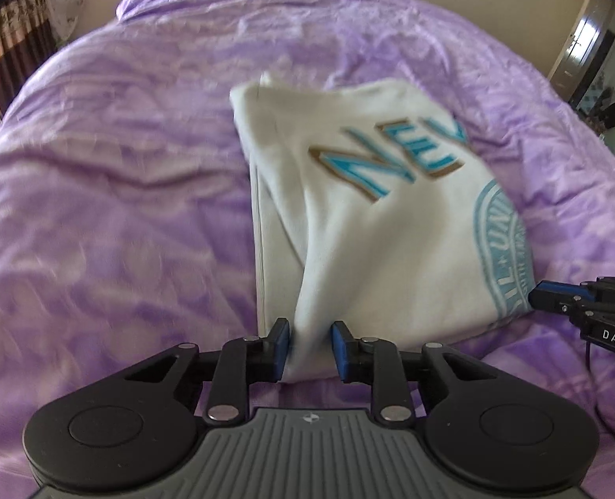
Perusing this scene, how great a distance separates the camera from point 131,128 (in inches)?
8.66

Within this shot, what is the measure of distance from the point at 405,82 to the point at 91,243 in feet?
1.241

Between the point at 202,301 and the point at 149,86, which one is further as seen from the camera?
the point at 149,86

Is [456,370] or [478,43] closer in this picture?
[456,370]

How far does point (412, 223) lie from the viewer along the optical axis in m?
0.196

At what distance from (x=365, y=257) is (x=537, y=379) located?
153mm

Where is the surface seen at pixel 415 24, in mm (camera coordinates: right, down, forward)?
(310, -659, 624)

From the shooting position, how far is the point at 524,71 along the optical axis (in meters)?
0.568

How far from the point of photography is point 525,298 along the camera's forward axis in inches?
7.19

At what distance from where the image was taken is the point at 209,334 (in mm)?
144

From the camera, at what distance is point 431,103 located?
306 mm

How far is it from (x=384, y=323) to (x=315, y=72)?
0.357 meters

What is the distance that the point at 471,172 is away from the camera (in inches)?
9.22

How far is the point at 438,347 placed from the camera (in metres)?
0.091

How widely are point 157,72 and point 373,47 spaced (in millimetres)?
375

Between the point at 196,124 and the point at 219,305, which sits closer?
the point at 219,305

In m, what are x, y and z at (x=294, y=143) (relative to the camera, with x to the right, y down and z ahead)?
(-0.010, -0.084, 0.222)

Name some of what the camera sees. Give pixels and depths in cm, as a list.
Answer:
- purple bedspread (124,215): 16.0 cm
- white T-shirt (371,239): 17.8 cm
